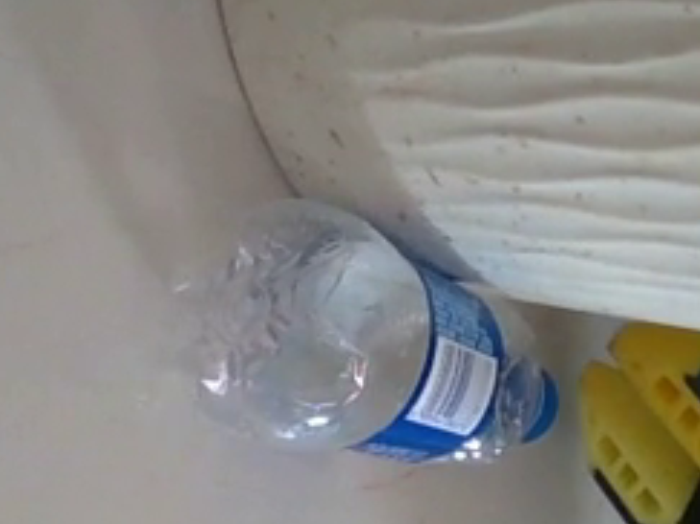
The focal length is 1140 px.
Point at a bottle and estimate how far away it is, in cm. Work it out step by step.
Location: (335, 341)
Edge pixels: (323, 450), (417, 262)
Size in the image = sqrt((417 - 323)^2 + (450 - 262)^2) = 210 px
Physical size ≈ 5.6 cm
Distance = focal length * physical size / size in the image = 1140 * 5.6 / 210 = 30.4 cm
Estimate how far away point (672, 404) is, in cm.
37.1
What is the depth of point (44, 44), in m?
0.264
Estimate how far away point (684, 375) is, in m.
0.365
